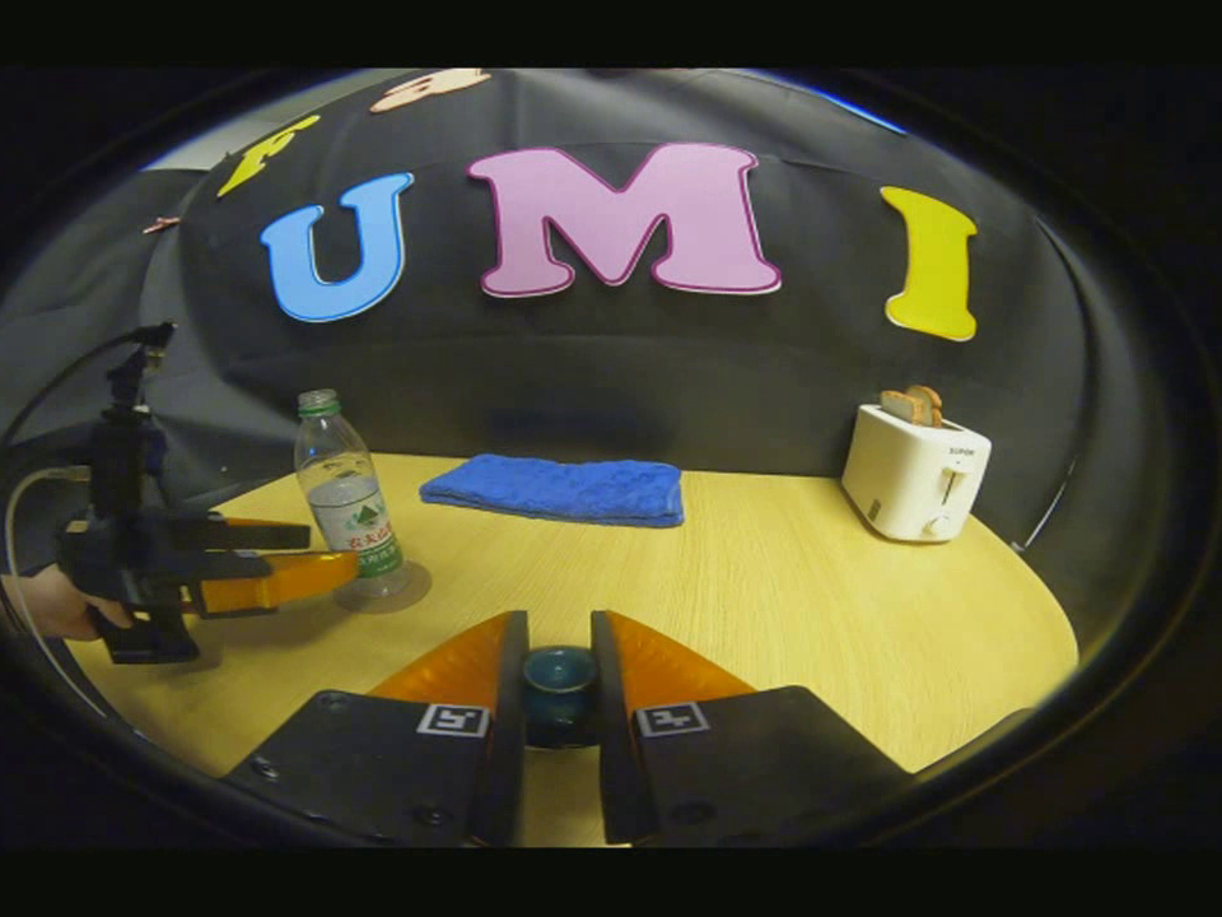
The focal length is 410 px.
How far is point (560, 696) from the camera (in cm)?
9.7
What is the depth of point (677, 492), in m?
0.507
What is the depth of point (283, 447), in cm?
75.8
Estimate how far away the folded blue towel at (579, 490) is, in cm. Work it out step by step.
Real span ≈ 32.9 cm
Opposite edges: (427, 483), (681, 496)
Apparent span = √((681 − 427)² + (496 − 483)²) = 254 px
Distance = focal length × real span / apparent span = 410 × 32.9 / 254 = 53.1 cm
